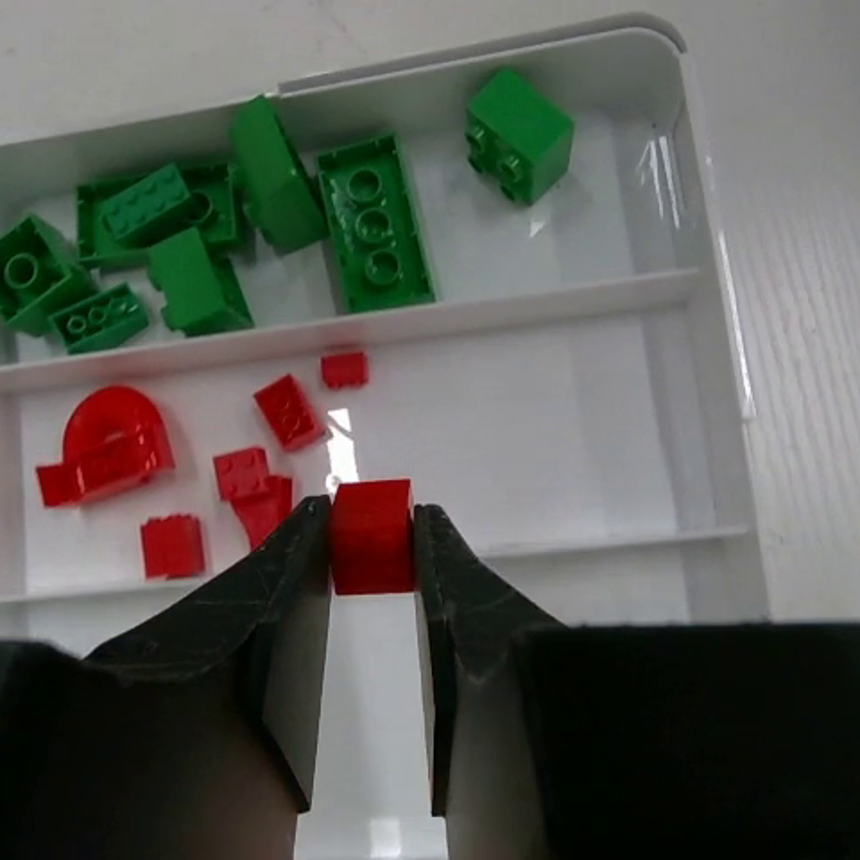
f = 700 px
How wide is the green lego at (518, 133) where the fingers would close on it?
1.6 inches
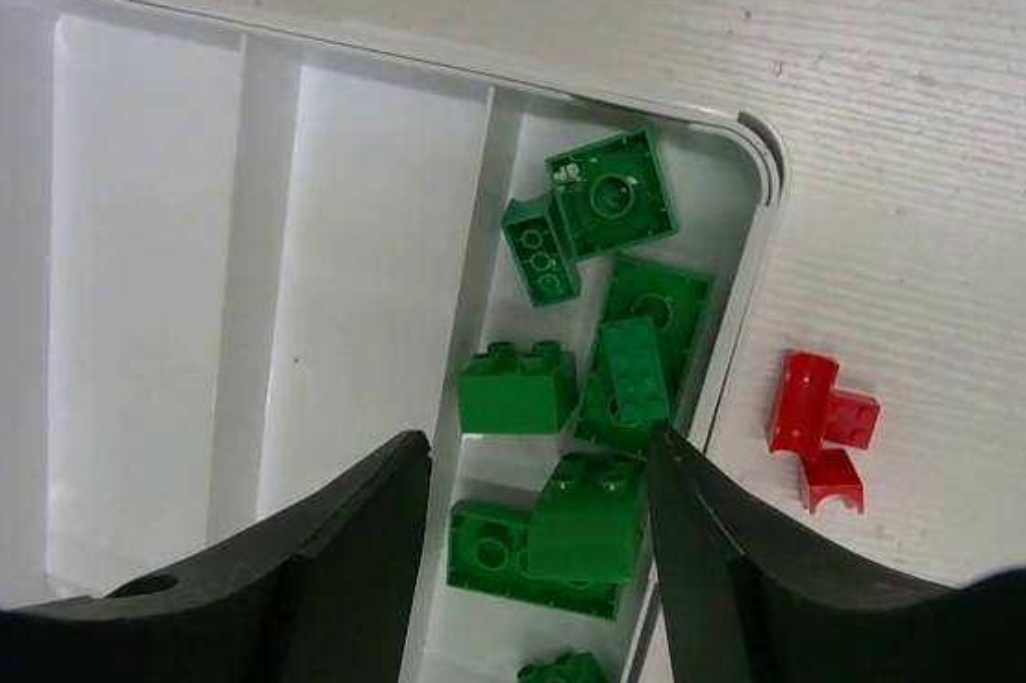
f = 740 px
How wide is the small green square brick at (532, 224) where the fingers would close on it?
0.8 inches
